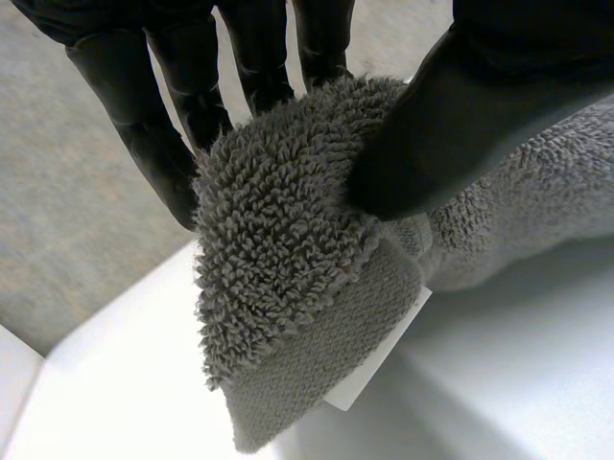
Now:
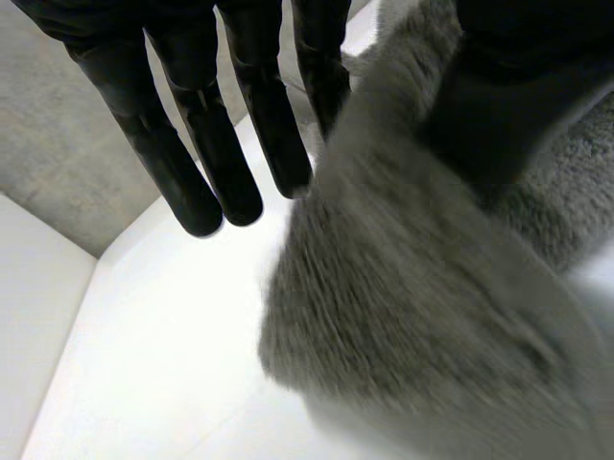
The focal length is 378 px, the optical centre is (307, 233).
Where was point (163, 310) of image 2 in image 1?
[123, 443]
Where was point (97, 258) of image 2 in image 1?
[44, 356]
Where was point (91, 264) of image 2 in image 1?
[37, 363]
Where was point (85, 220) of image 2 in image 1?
[38, 315]
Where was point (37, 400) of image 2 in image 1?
out of view
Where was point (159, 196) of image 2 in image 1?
[121, 293]
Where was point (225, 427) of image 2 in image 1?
out of view
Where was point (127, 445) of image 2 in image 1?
out of view
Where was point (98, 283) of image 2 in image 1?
[43, 390]
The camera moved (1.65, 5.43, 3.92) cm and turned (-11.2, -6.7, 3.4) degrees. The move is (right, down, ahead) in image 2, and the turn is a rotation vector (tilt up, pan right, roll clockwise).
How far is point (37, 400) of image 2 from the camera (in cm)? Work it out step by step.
In image 1: out of view, so can't triangulate
Estimated depth ≈ 38.2 cm
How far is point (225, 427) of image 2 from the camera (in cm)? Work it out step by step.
In image 1: out of view, so can't triangulate
Estimated depth ≈ 20.0 cm
